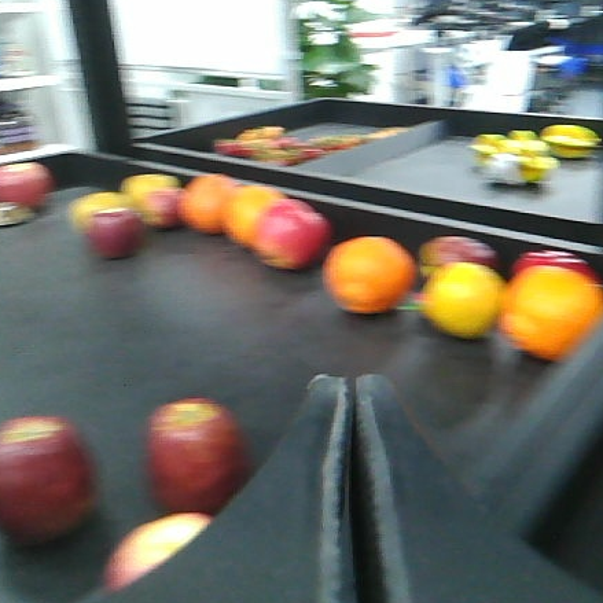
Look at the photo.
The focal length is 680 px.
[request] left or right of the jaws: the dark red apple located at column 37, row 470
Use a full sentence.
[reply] With respect to the fingers, the dark red apple located at column 37, row 470 is located on the left.
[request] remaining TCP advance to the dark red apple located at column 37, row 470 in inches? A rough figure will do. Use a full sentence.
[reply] Along where the gripper points, the separation between its tips and the dark red apple located at column 37, row 470 is 11 inches.
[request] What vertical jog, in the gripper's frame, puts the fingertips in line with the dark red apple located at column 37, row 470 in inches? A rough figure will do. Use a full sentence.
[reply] The gripper's vertical error to the dark red apple located at column 37, row 470, expressed in its own frame, is 9 inches down.
